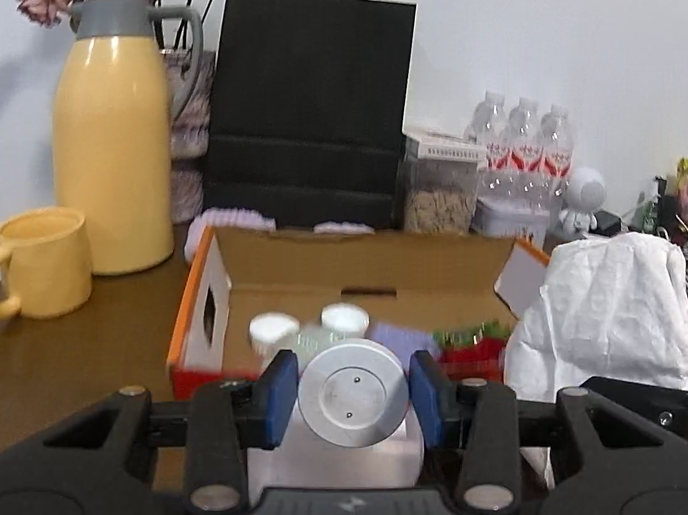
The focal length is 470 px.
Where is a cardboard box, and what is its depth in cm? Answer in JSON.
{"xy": [417, 281], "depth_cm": 48.1}
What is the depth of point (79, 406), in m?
0.268
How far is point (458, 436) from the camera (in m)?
0.102
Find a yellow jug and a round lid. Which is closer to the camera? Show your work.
Yellow jug: at (111, 98), depth ≈ 38.9 cm
Round lid: at (354, 389), depth ≈ 14.3 cm
Depths: 14.3 < 38.9
Closer to the camera: round lid
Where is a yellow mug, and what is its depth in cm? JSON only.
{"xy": [42, 248], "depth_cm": 33.3}
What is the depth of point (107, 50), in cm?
38.0
